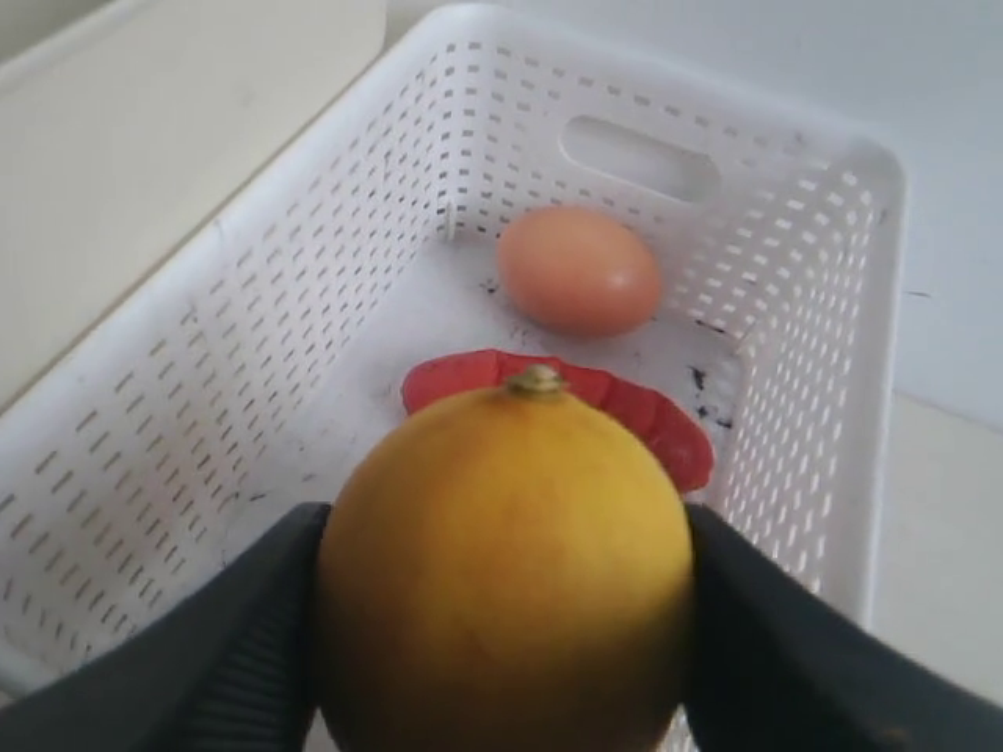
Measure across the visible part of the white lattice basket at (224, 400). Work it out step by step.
True span ≈ 17.7 cm
Opposite edges: (60, 363), (894, 292)
Span in pixels = √((894 − 60)² + (363 − 292)²) = 837 px
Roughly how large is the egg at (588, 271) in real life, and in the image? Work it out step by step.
True span ≈ 5.5 cm
Opposite edges: (499, 271), (660, 271)
Span in pixels = 660 − 499 = 161 px
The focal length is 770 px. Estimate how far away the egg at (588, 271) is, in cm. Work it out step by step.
Depth = focal length × true span / span in pixels = 770 × 5.5 / 161 = 26.3 cm
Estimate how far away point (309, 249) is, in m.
0.203
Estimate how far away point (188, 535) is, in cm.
19.8
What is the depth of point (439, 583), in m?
0.088
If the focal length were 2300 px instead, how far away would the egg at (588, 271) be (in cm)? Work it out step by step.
Depth = focal length × true span / span in pixels = 2300 × 5.5 / 161 = 78.6 cm
